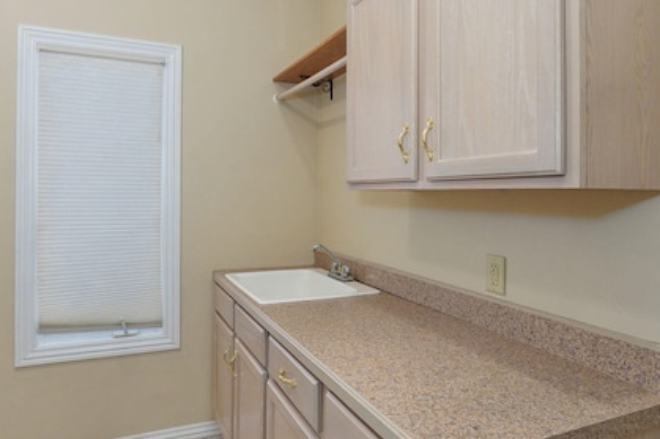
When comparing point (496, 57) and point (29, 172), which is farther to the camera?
point (29, 172)

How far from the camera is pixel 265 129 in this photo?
2439 millimetres

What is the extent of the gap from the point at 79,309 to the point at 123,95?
1.10 m

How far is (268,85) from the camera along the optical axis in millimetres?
2434

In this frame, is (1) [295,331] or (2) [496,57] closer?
(2) [496,57]

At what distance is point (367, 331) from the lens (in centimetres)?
138

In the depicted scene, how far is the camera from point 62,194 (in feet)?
6.62

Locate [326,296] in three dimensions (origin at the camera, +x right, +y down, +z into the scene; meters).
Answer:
(-0.02, 0.33, 1.92)

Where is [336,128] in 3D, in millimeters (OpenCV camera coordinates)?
(29, -516, 2377)

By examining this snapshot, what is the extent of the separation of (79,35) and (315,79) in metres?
1.18

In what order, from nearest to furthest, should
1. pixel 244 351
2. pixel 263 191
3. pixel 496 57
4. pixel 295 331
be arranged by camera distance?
pixel 496 57, pixel 295 331, pixel 244 351, pixel 263 191

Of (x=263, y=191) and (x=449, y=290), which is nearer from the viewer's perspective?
(x=449, y=290)

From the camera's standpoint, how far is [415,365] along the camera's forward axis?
1.11 metres

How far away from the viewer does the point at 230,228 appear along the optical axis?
2.39m

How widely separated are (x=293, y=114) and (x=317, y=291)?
105 centimetres

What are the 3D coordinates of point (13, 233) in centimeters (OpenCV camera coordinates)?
(-148, 6, 192)

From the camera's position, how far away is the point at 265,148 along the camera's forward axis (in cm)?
245

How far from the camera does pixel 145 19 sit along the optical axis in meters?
2.12

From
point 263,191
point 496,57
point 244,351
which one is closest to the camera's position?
point 496,57

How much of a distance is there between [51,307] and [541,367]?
6.85 ft

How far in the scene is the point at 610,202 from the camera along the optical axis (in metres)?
1.11

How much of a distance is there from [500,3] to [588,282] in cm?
74

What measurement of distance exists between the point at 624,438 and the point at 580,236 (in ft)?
1.55
